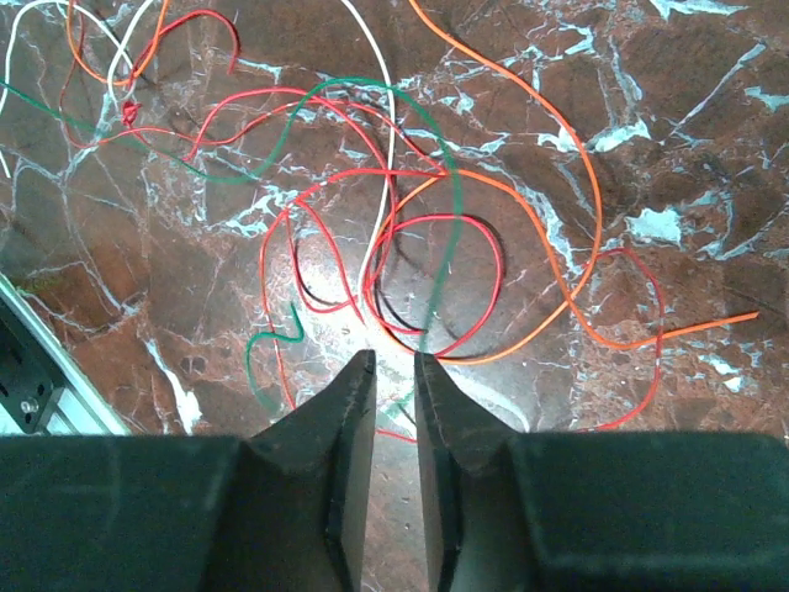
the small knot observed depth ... 29.2 centimeters
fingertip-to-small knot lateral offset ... 15.8 centimeters to the left
